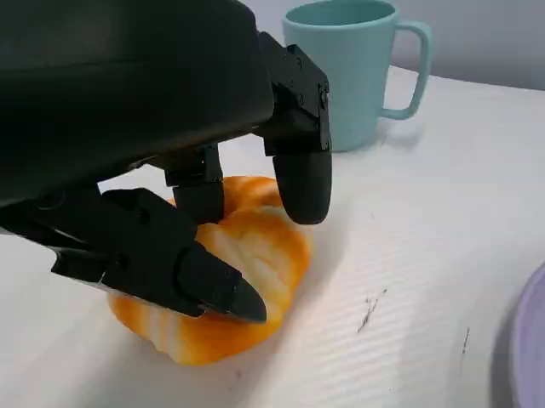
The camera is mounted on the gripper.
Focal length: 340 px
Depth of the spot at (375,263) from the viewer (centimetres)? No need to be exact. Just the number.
19
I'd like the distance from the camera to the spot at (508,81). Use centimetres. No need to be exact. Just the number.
36
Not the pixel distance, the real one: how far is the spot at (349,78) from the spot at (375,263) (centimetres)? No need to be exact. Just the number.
13
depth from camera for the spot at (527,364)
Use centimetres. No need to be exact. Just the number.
13
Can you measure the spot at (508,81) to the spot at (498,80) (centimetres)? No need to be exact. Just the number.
1
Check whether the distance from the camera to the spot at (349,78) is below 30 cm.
Yes.
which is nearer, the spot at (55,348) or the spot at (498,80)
spot at (55,348)
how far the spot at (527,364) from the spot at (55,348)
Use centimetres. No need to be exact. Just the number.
21
